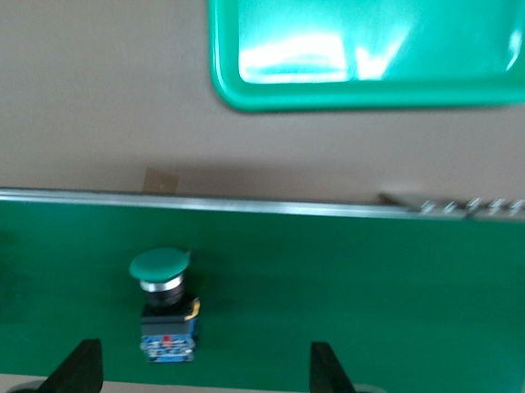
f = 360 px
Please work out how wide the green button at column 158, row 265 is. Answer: 38 millimetres.
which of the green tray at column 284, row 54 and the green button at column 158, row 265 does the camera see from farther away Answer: The green tray.
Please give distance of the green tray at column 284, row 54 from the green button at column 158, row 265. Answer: 187 millimetres.
